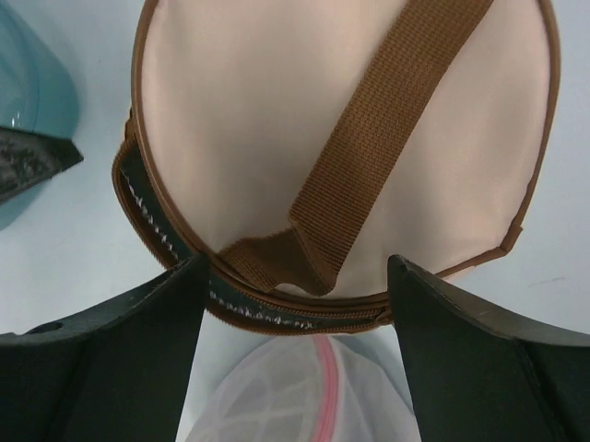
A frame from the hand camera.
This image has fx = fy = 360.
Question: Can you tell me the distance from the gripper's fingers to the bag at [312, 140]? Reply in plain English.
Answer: It measures 51 mm.

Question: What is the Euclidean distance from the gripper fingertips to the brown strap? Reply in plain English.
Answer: It's 5 mm.

